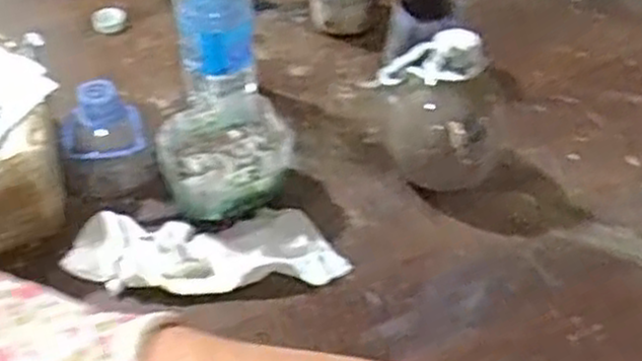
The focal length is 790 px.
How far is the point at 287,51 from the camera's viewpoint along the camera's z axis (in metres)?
0.813

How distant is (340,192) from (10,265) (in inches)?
11.45

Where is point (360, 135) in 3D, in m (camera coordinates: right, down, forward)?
(0.034, -0.041, 0.746)

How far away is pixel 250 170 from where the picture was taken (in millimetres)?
628

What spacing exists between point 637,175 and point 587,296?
0.153 m

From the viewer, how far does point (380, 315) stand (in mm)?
623

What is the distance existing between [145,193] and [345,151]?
7.28 inches

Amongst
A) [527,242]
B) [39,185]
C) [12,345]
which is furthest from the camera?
[527,242]

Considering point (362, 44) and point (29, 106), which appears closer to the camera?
point (29, 106)

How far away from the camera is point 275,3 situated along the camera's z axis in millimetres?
880

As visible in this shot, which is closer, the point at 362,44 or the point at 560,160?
the point at 560,160

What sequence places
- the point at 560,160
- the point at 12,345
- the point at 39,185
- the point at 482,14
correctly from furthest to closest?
the point at 482,14, the point at 560,160, the point at 39,185, the point at 12,345

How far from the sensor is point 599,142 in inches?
29.56

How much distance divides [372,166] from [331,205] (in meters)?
0.058

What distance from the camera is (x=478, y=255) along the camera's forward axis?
665 mm

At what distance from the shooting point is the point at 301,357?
0.345m

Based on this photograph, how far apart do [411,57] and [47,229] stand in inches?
13.00

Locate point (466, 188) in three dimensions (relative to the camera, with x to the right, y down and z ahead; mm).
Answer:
(119, 7, 690)

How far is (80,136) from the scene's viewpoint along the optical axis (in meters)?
0.649

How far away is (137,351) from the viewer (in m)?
0.310

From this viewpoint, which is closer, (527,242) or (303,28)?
(527,242)

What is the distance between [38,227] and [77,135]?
0.089 metres

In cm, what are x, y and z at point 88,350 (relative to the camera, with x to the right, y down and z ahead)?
(-9.6, 7.1, 31.3)
